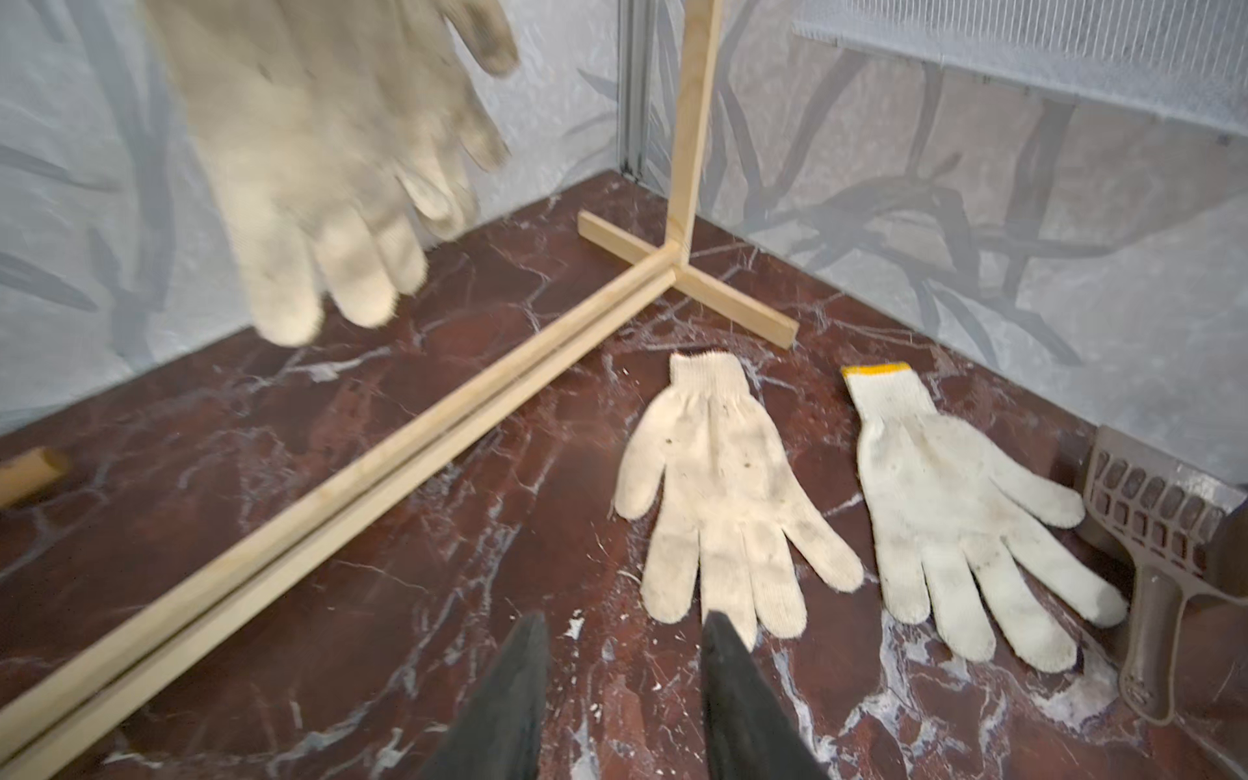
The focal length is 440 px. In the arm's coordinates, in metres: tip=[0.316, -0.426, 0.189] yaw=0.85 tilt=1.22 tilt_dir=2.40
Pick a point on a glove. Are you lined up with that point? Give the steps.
Glove: pixel (723, 492)
Spot straight below the gripper: (606, 744)
Offset right in the picture: about 0.080 m
Offset up in the picture: about 0.132 m
Picture right, in the arm's axes = (cos(yaw), sin(yaw)) = (cos(0.85), sin(0.85)) = (0.660, 0.751)
Picture up, in the arm's axes = (-sin(yaw), cos(yaw)) = (-0.751, 0.660)
Move = offset right * picture right + offset up * picture up = 0.080 * (0.660, 0.751) + 0.132 * (-0.751, 0.660) = (-0.046, 0.147) m
Goal = tip + move = (0.316, -0.426) + (-0.046, 0.147) = (0.270, -0.279) m
Distance to move = sqrt((-0.046)^2 + 0.147^2) = 0.154 m
Lined up (within 0.02 m)? 0.154 >= 0.02, so no
